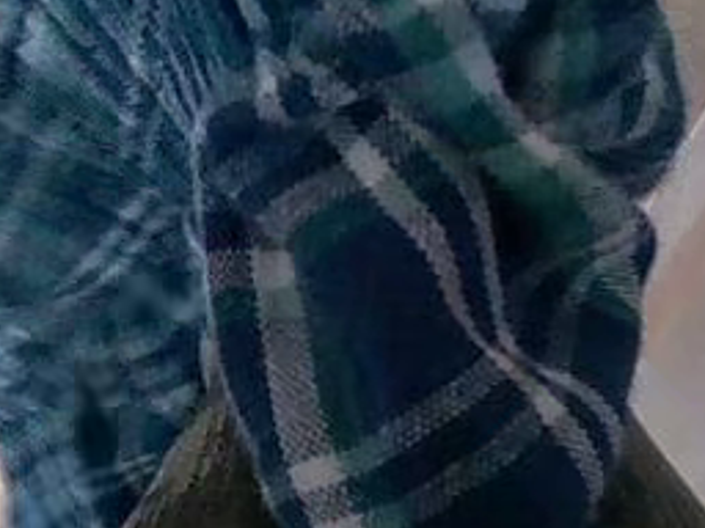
Along the viewing direction, how far away is point (298,353)? Measure in centimetres. Number only.
Answer: 6.1
From the camera, how far is point (342,72)? Measure in centimetres. Number only.
Answer: 6.5
Tell me if point (296,207) is beyond 3.7 cm from the camera. True or false?
Answer: true
